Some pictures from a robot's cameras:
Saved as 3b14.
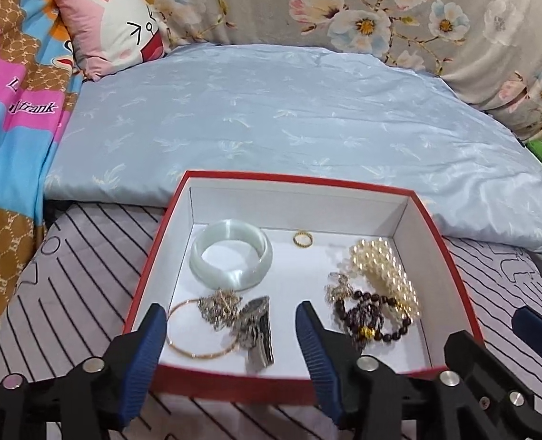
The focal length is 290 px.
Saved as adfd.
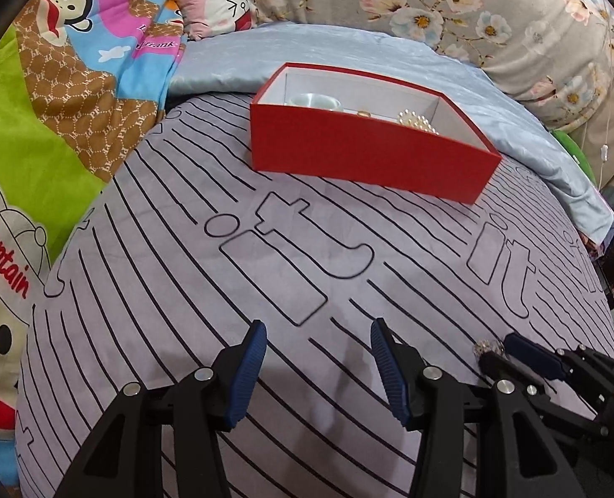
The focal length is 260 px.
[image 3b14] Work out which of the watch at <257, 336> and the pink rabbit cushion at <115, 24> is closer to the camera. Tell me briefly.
It looks like the watch is nearer.

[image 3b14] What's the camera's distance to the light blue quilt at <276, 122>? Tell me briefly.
Its depth is about 0.429m.

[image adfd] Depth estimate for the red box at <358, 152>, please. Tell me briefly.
Around 0.201m.

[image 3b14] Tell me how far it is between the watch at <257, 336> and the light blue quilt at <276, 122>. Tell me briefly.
~0.325m

